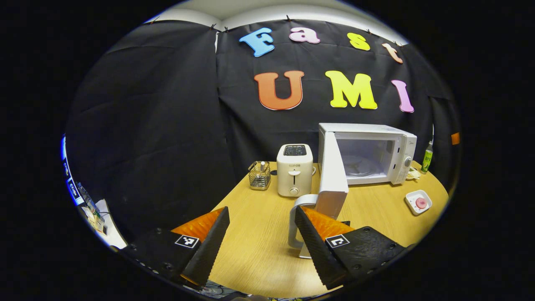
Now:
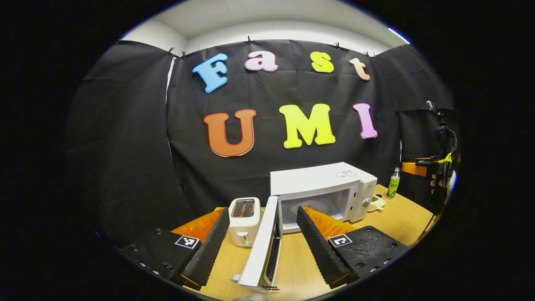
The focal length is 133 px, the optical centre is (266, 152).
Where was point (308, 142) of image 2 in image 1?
[353, 104]
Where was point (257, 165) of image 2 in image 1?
[304, 120]
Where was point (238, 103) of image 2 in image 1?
[286, 65]
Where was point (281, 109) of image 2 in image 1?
[327, 73]
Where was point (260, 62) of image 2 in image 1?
[303, 36]
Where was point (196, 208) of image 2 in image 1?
[236, 161]
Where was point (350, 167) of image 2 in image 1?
[392, 127]
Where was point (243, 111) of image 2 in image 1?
[292, 72]
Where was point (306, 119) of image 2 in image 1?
[351, 84]
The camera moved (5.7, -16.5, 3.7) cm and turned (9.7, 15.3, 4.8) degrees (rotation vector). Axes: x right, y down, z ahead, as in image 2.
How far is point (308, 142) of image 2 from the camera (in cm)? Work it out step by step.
Match in image 1: (353, 104)
Lens distortion: too large to triangulate
Depth ≈ 74.9 cm
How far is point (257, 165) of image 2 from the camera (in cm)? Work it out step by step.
Match in image 1: (304, 120)
Lens distortion: too large to triangulate
Depth ≈ 72.8 cm
